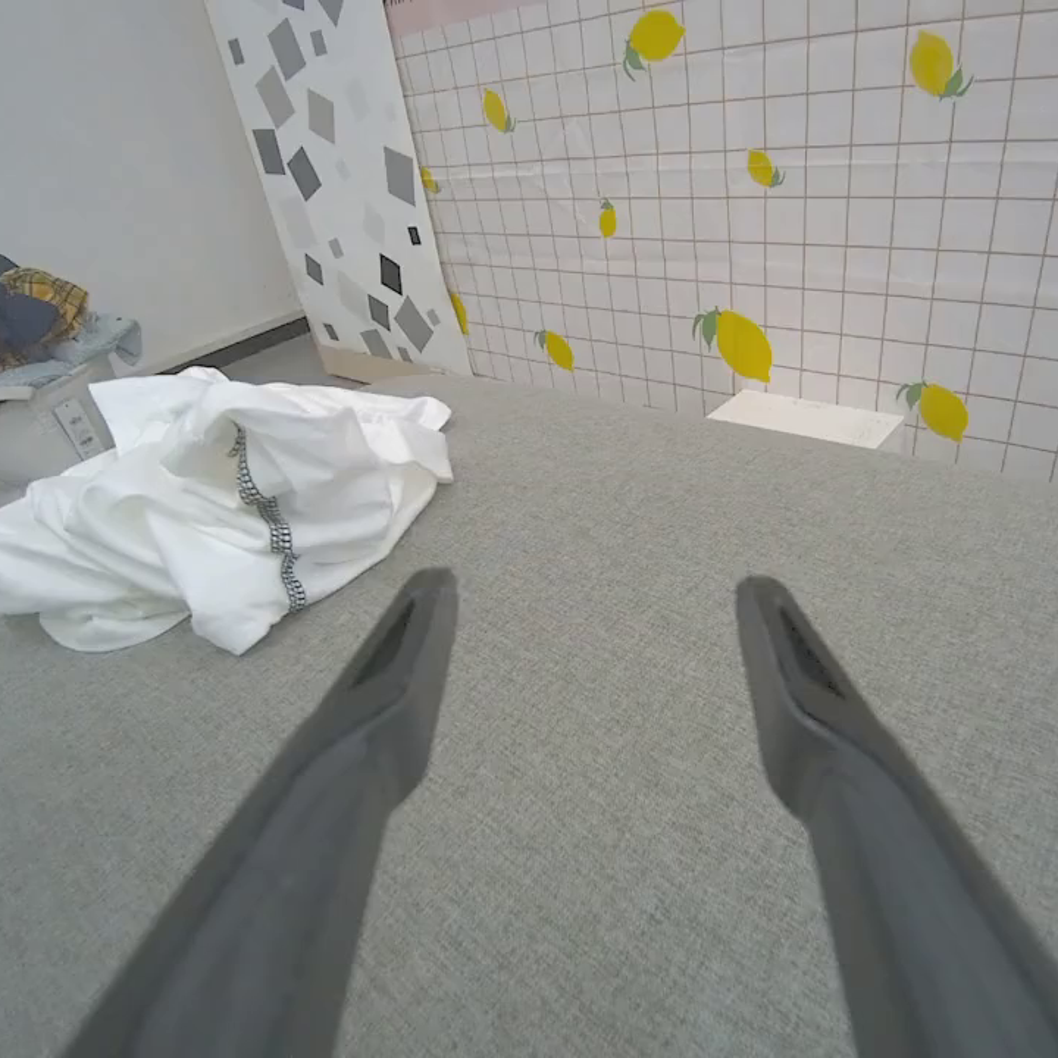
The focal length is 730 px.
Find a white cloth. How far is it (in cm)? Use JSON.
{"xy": [128, 548], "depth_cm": 28.6}
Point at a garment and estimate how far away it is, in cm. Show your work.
Position in the image: (22, 281)
Endpoints: (27, 267), (75, 330)
Size in pixels = √((75 − 27)² + (330 − 267)²) = 79 px
Real size ≈ 13.1 cm
Depth = focal length × real size / size in pixels = 730 × 13.1 / 79 = 121.1 cm
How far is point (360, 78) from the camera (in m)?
1.160
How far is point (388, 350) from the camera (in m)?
1.519
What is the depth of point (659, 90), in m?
0.857
